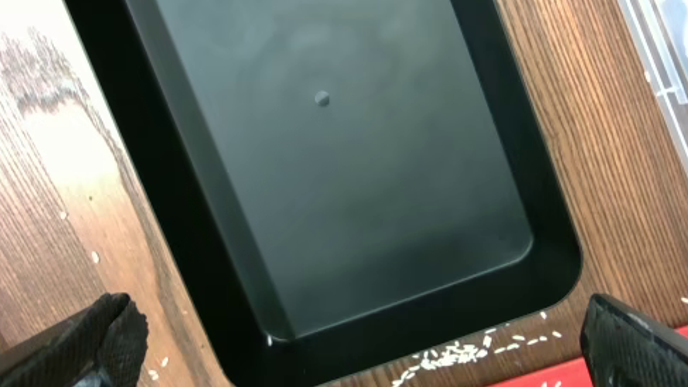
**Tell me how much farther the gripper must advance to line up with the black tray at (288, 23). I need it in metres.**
Approx. 0.186 metres

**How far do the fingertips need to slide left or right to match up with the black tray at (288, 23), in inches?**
Left by 1.6 inches

